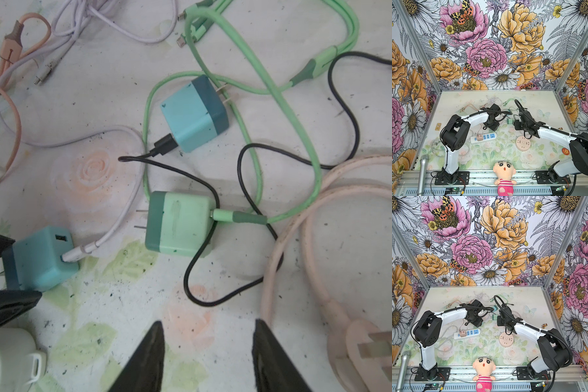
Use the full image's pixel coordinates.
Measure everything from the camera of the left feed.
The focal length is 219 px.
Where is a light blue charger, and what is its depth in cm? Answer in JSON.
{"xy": [194, 114], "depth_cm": 17.0}
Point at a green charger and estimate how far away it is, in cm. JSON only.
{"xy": [180, 225], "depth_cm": 15.1}
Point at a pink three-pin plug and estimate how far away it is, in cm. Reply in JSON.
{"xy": [376, 356], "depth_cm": 11.3}
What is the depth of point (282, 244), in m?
0.149
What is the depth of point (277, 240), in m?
0.152
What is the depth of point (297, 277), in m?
0.156
